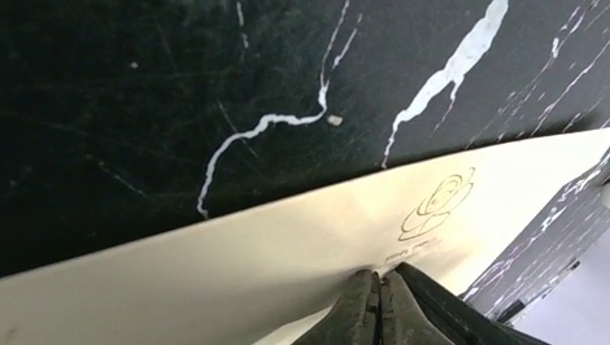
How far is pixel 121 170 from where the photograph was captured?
6.6cm

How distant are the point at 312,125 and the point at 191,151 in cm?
1.9

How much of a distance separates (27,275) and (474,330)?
109 mm

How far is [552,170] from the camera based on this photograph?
0.196 meters

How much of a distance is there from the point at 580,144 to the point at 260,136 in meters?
0.158

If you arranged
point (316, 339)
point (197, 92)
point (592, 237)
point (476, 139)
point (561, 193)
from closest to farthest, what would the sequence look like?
point (197, 92), point (316, 339), point (476, 139), point (561, 193), point (592, 237)

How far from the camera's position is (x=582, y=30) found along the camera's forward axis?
121 millimetres

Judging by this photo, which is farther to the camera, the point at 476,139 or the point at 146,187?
the point at 476,139

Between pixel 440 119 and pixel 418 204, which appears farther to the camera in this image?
pixel 418 204

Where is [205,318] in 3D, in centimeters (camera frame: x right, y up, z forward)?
(-1.7, -2.6, 10.0)

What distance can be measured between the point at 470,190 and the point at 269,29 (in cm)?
9.9

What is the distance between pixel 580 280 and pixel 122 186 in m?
0.885

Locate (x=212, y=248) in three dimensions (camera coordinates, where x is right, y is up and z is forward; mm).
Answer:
(-14, -12, 86)

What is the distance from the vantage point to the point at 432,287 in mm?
150

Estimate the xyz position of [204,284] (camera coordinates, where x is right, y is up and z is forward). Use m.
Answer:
(-0.016, -0.018, 0.092)

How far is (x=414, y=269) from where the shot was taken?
0.157m

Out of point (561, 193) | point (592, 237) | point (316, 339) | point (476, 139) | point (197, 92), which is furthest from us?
point (592, 237)

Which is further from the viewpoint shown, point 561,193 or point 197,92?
point 561,193

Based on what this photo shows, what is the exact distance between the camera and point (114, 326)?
8.4 cm

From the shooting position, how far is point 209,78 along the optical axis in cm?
6.4

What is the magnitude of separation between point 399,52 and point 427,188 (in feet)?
0.171

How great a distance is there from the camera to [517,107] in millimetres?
130

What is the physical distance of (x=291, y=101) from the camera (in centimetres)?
7.6
